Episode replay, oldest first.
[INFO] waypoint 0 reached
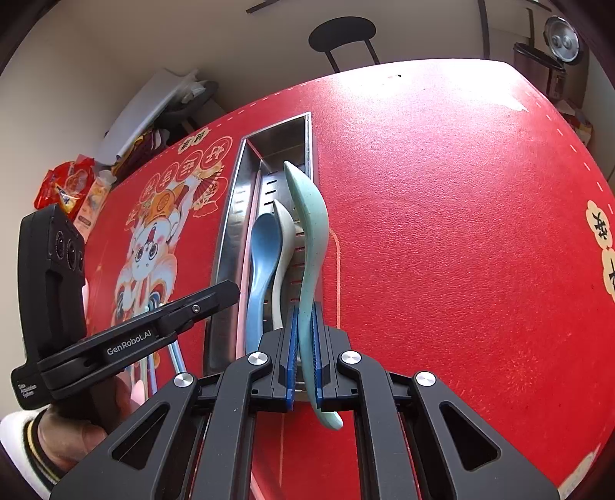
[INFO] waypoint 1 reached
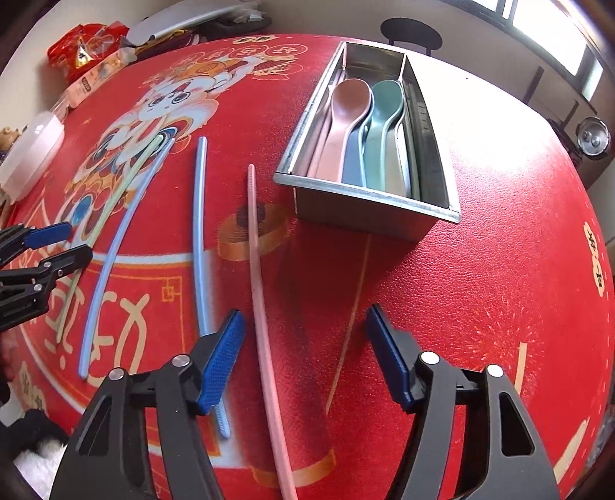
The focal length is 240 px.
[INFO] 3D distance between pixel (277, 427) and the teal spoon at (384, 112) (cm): 23.7
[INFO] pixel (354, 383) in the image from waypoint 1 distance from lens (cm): 11.0
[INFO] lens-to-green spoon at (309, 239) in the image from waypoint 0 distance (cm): 11.0
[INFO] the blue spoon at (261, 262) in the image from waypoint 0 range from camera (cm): 20.8
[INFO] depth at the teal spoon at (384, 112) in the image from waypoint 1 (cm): 16.8
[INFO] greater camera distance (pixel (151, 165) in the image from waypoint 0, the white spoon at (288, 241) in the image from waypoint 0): pixel (151, 165) in the image from waypoint 0
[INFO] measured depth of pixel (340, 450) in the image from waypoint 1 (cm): 9.4
